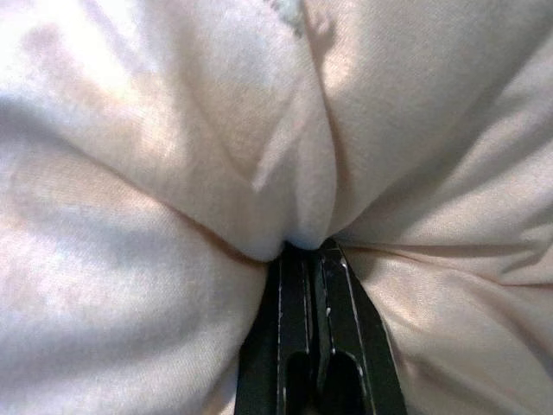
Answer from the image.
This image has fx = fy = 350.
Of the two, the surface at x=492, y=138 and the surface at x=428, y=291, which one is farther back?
the surface at x=428, y=291

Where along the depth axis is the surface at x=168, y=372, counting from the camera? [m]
0.061 m

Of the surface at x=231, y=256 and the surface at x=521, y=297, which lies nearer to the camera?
the surface at x=231, y=256

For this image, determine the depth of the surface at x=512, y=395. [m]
0.079 m

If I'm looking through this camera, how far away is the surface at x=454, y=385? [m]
0.083 m

